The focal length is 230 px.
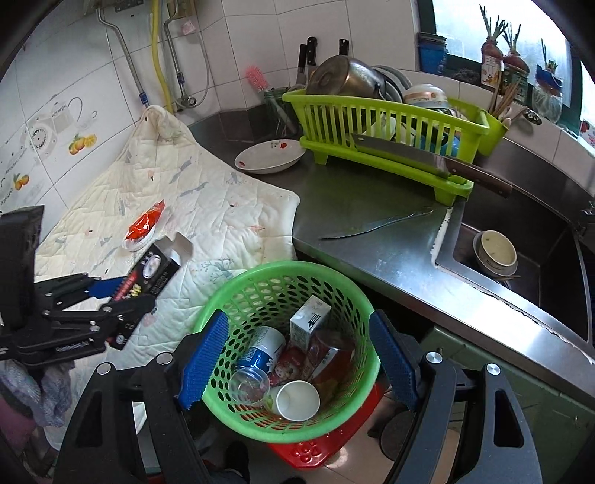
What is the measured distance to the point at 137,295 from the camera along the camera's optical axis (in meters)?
0.167

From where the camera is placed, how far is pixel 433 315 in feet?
0.859

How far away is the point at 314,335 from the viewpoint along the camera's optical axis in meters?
0.344

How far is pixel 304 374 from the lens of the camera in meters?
0.350

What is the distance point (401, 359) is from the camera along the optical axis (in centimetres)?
7.6

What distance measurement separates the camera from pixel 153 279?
6.70 inches

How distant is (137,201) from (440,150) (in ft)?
2.366

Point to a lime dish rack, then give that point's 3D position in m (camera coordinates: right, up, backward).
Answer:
[385, 162], at (0.165, 0.168, -0.380)

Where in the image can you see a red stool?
(323,451)

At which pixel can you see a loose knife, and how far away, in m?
(376, 223), 0.362 m

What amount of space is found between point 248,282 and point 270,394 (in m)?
0.186

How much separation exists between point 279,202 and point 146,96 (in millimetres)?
598

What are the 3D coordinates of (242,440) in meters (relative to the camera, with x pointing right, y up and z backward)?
(-0.231, -0.793, -0.707)

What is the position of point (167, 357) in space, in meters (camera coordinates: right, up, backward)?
(-0.051, -0.041, -0.073)

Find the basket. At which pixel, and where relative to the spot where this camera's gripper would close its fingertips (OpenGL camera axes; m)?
[260, 420], offset (-0.052, -0.200, -0.129)

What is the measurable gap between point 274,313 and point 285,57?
2.831 feet

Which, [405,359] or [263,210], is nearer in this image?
[405,359]

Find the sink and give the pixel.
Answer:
(527, 241)

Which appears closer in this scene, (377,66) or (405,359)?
(405,359)

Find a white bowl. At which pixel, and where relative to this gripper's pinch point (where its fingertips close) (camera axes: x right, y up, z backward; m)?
(269,156), offset (-0.075, 0.294, -0.443)

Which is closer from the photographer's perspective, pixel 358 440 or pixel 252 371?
pixel 252 371

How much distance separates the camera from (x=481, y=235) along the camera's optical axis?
1.517 feet

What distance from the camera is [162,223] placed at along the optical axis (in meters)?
0.444
